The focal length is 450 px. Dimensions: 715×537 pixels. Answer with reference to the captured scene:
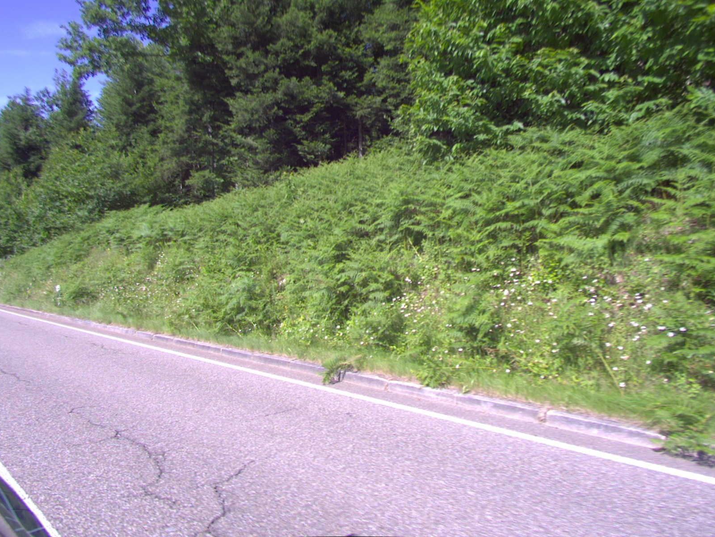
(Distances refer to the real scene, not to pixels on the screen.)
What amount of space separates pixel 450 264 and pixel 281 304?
3786 millimetres

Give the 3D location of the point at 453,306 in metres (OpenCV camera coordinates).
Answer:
(1.44, 0.55, 6.67)

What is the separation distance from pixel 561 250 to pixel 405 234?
306 cm

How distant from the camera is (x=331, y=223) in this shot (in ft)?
31.5

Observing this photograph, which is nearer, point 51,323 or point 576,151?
point 576,151

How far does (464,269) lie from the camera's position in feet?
23.6

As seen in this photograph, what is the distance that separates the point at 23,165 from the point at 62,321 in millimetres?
43157

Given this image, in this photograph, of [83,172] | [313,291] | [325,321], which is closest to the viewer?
[325,321]

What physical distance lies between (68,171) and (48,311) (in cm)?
1403

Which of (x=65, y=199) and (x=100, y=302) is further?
(x=65, y=199)

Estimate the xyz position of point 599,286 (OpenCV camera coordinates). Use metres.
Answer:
(3.05, 0.22, 5.63)

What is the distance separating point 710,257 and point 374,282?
4.48 meters

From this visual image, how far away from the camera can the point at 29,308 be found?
18.4 m

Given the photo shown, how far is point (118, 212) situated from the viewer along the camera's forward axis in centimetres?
2304

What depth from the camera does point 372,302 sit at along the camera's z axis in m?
7.88

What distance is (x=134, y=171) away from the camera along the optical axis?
28.1 meters

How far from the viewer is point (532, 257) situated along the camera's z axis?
6713 millimetres

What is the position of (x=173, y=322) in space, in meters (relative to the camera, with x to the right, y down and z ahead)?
(-4.17, 1.20, 10.09)

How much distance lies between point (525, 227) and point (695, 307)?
97.9 inches

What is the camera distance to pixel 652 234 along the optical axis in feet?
18.8

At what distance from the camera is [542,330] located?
18.2ft

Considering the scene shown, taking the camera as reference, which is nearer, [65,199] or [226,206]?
[226,206]

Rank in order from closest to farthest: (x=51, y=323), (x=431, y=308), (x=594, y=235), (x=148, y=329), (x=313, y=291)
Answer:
(x=594, y=235) < (x=431, y=308) < (x=313, y=291) < (x=148, y=329) < (x=51, y=323)
